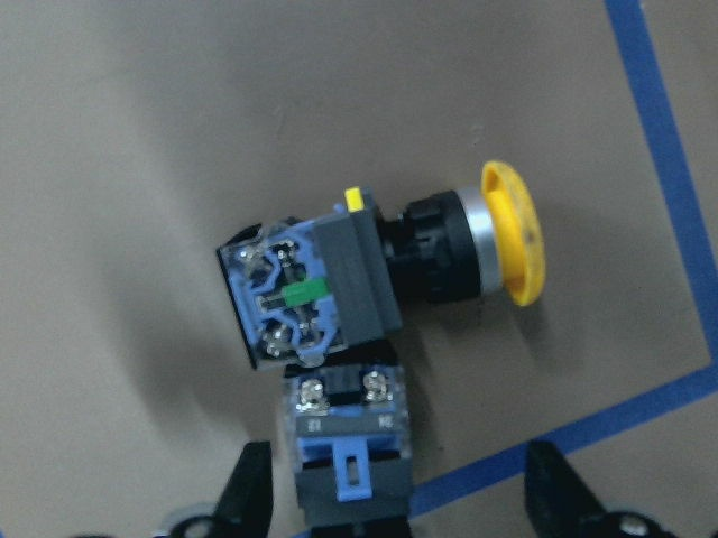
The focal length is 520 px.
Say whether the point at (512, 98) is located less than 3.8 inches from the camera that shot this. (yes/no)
no

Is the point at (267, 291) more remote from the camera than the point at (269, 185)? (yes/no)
no

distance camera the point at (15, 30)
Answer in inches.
5.6 inches

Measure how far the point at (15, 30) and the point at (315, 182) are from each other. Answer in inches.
3.6 inches

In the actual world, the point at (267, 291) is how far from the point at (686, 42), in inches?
5.6 inches

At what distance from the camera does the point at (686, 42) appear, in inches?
6.0 inches

